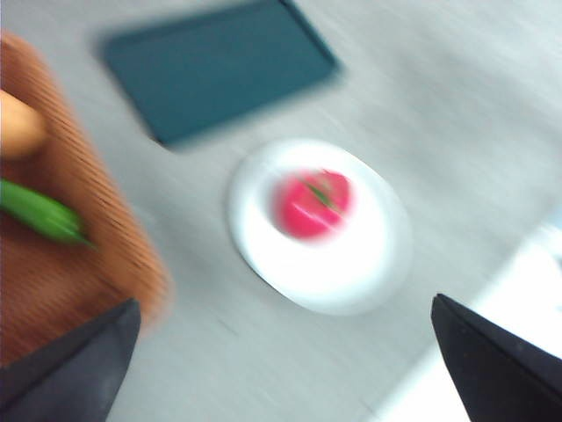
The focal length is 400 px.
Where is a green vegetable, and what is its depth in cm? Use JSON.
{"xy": [39, 214], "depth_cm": 31.3}
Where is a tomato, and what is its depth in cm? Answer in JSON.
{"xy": [313, 205], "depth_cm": 38.2}
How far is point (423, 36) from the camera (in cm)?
62.5
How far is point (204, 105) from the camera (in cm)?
44.6
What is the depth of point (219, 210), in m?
0.406
